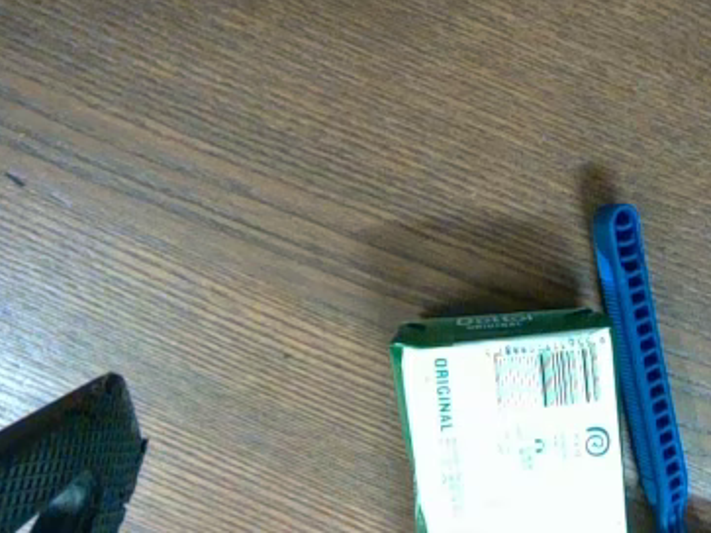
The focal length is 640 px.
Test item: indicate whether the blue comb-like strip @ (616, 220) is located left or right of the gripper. right
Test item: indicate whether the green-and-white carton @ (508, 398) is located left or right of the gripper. right
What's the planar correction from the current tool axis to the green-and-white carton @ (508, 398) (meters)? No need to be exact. right 0.01 meters and down 0.04 meters
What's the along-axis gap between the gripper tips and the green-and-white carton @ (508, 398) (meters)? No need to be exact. 0.04 meters
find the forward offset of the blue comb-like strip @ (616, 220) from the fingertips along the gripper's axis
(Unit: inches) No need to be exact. 3 inches
